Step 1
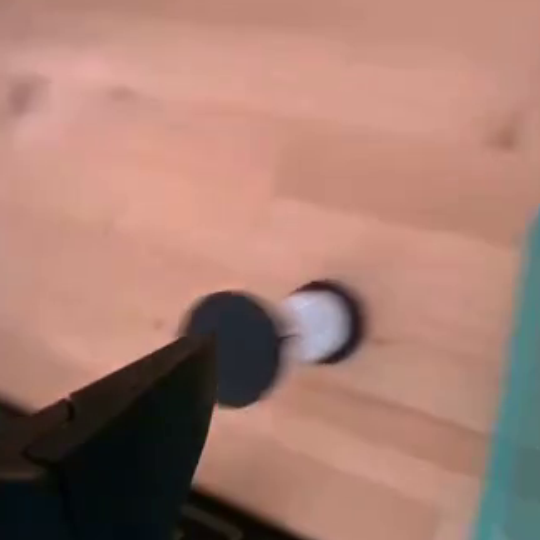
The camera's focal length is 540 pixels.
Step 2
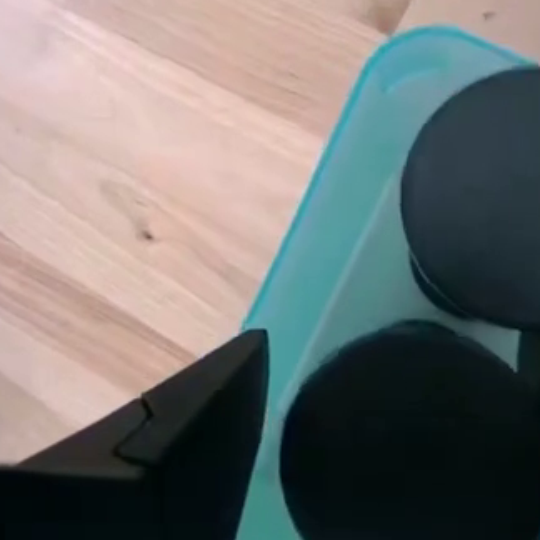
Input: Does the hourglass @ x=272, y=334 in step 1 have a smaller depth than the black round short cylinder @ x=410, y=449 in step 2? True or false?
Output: false
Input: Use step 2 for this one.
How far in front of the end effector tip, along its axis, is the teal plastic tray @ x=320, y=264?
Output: about 9.1 cm
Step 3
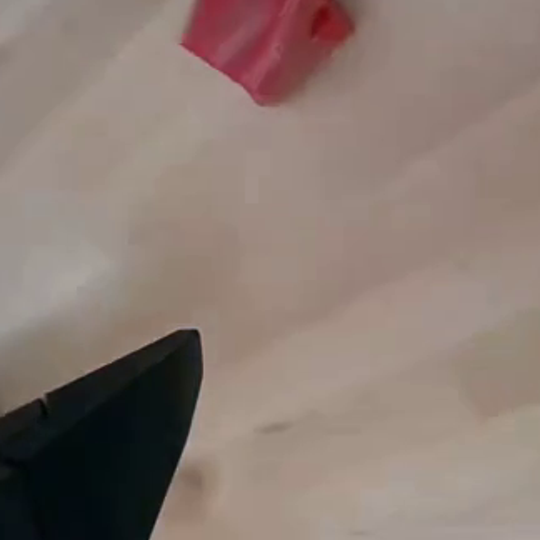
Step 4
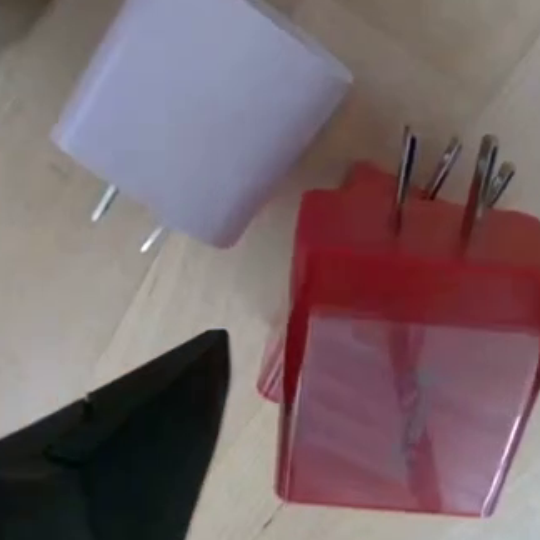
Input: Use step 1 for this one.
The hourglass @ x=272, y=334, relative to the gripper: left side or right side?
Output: left
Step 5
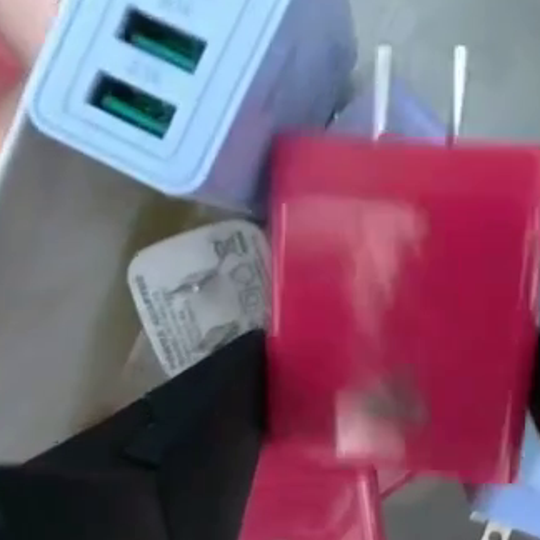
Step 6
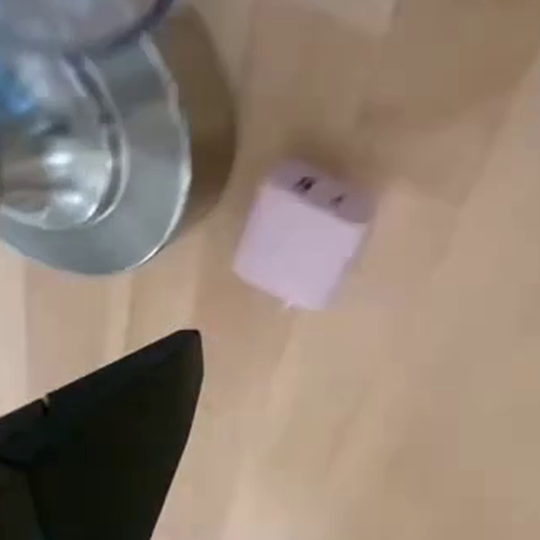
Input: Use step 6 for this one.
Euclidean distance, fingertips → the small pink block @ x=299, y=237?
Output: about 9.6 cm
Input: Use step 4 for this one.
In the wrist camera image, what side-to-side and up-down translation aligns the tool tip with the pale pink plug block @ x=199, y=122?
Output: left 3.8 cm, up 4.5 cm
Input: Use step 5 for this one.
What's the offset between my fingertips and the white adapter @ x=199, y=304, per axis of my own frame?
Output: left 4.2 cm, up 0.7 cm, forward 0.8 cm
